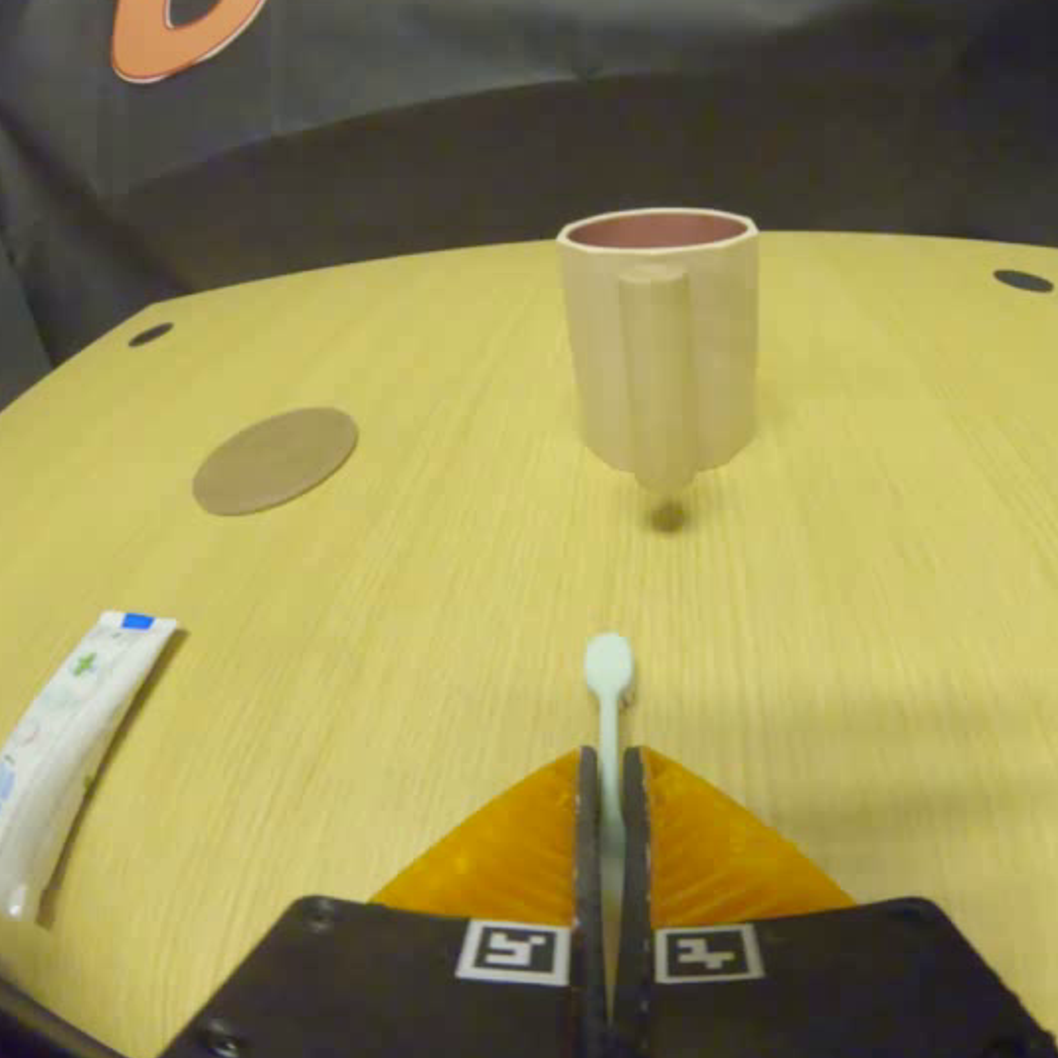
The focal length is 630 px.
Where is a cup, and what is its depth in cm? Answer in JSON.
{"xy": [659, 267], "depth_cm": 19.7}
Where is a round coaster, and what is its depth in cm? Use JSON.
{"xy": [289, 449], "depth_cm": 30.0}
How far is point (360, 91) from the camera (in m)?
0.467
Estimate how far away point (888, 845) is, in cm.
12.6
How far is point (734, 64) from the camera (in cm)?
43.6
